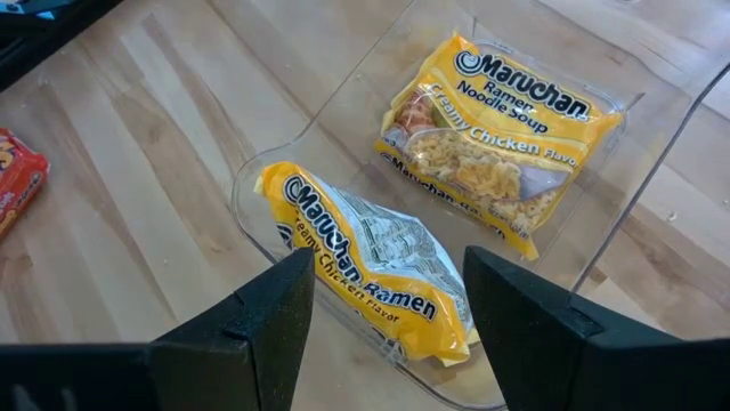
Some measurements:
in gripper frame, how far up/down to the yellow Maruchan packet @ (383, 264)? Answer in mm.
down: 37
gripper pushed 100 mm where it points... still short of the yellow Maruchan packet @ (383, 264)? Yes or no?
no
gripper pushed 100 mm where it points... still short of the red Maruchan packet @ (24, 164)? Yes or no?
yes
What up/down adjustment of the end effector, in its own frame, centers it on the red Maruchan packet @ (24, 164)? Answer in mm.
down: 26
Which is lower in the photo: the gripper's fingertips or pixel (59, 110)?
the gripper's fingertips
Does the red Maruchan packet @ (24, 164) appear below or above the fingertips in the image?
above
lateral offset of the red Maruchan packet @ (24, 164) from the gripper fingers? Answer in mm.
left: 311
